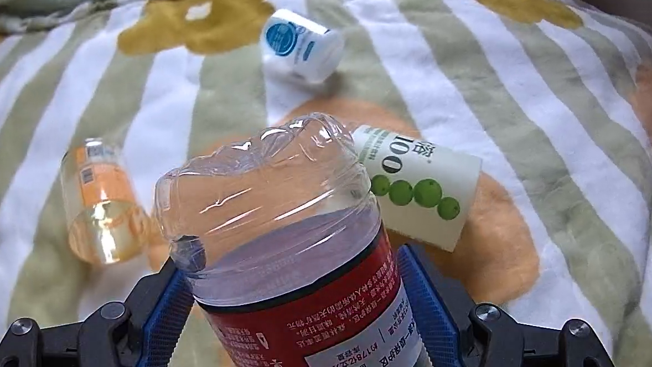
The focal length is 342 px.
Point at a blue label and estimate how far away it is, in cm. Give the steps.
Position in the image: (281, 39)
Edge pixels: (271, 48), (295, 24)
Size in the image = √((295 − 271)² + (48 − 24)²) = 34 px
Actual size ≈ 3.6 cm
Distance = focal length × actual size / size in the image = 342 × 3.6 / 34 = 36.2 cm
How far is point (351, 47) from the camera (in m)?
0.401
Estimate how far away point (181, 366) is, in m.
0.158
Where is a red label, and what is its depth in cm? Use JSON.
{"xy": [302, 289], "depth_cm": 6.8}
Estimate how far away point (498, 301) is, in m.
0.177
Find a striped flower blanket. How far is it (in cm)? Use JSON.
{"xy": [551, 129], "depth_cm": 29.4}
